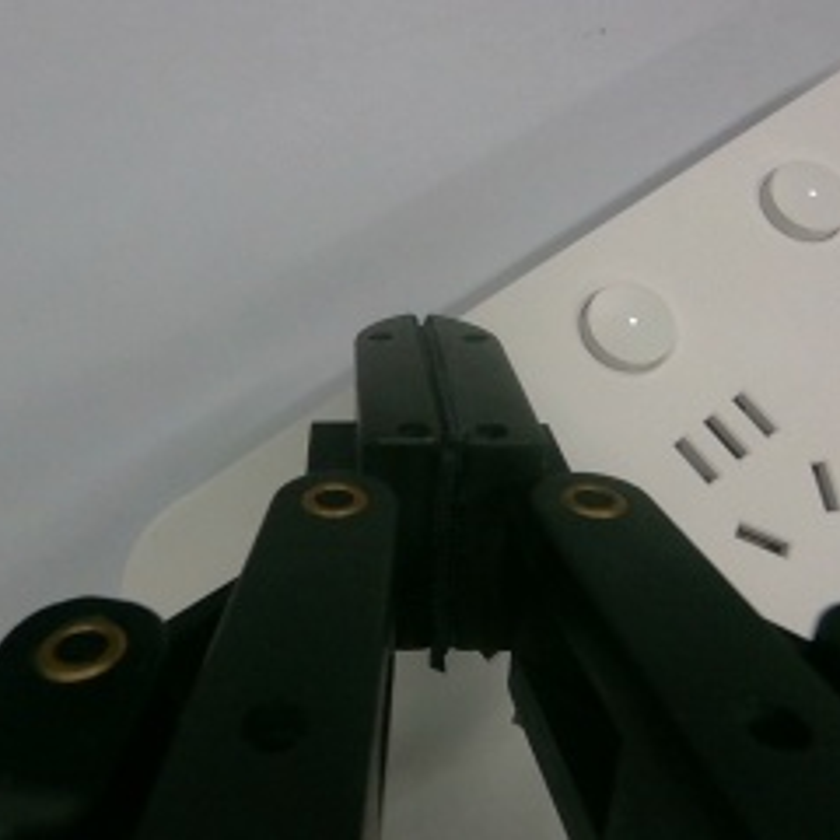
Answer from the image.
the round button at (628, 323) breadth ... 0.015 m
